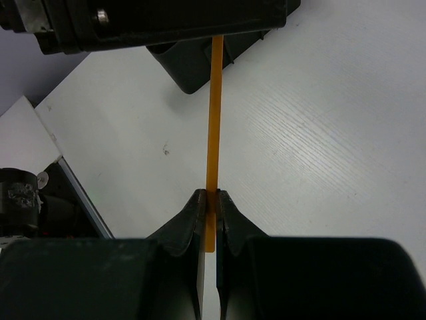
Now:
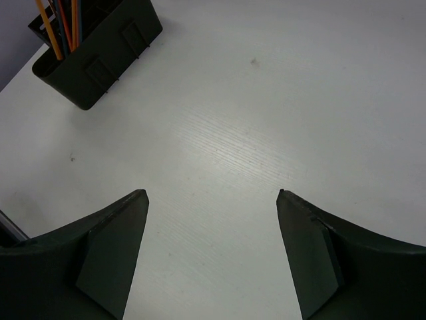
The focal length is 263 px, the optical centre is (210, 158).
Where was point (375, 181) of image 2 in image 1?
out of view
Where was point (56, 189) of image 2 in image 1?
[144, 183]
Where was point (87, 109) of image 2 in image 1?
[190, 93]
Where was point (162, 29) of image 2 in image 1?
[299, 4]
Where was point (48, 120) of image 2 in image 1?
[142, 96]
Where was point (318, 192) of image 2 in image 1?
out of view
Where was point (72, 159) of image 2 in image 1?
[165, 152]
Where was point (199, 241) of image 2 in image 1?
hidden
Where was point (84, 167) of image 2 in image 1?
[179, 167]
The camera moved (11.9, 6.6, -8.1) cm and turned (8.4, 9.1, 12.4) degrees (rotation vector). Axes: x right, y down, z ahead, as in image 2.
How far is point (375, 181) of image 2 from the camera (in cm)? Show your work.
Match in image 1: out of view, so can't triangulate
Depth by eye ≈ 33.1 cm
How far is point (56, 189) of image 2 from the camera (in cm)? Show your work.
Match in image 1: (144, 183)
Lens distortion: small
With the camera's turn undone = (144, 183) rotated by (-8.4, -9.1, -12.4) degrees = (107, 245)
Disparity in y = 245 − 189 = 56 px
Pixels from centre = 245 − 158 = 87 px
Depth = (focal length × move down − pixels from centre × move ahead) ÷ disparity = (263 × 6.6 − 87 × (-8.1)) ÷ 56 = (1735.8 − (-704.7)) ÷ 56 = 2440.5 ÷ 56 = 43.6 cm
